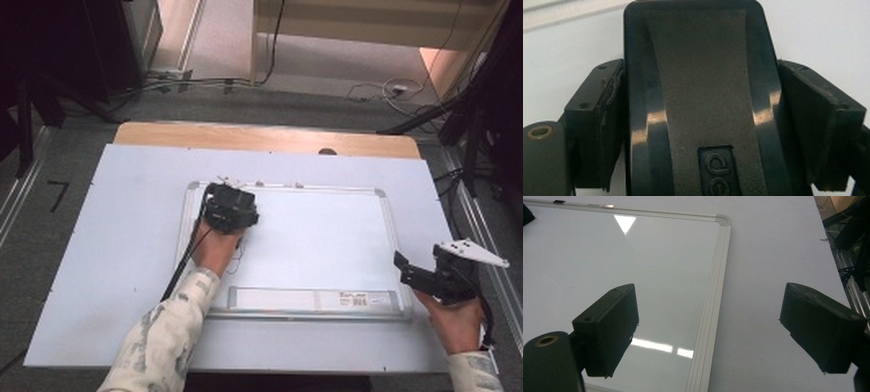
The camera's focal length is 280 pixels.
What's the distance from my viewpoint to pixel column 756, row 195?
A. 1.4 inches B. 2.7 inches
Answer:
B.
distance the black eraser at column 696, row 116 and pixel column 726, row 108
Use inches.
Answer:
0.3 inches.
distance camera the black eraser at column 696, row 116
A. 6.0 inches B. 3.0 inches
Answer:
B.
Let me know the depth of pixel column 726, row 108.
A. 6.5 inches B. 3.1 inches
Answer:
B.
Camera distance of pixel column 720, row 51?
A. 13.6 inches B. 6.8 inches C. 3.4 inches D. 1.7 inches
Answer:
C.
